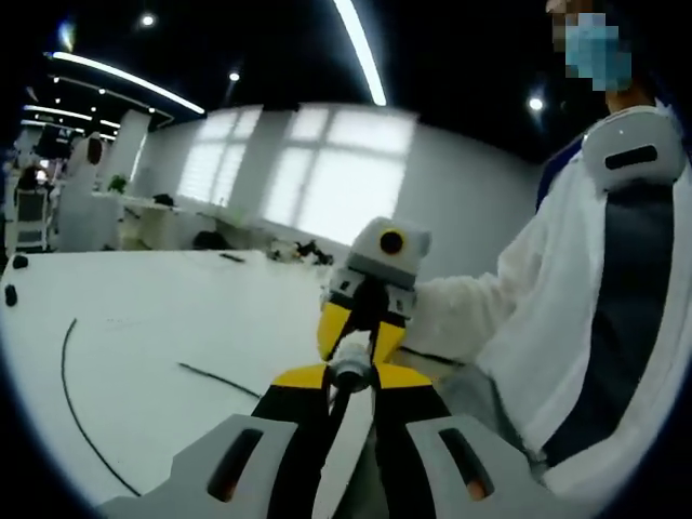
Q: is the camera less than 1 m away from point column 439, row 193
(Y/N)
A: N
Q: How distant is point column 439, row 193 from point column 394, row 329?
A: roughly 2.41 m
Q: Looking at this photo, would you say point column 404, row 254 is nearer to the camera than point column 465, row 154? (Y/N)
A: Y
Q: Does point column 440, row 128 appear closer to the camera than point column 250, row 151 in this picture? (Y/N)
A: Y
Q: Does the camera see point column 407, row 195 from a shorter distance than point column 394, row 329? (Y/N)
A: N
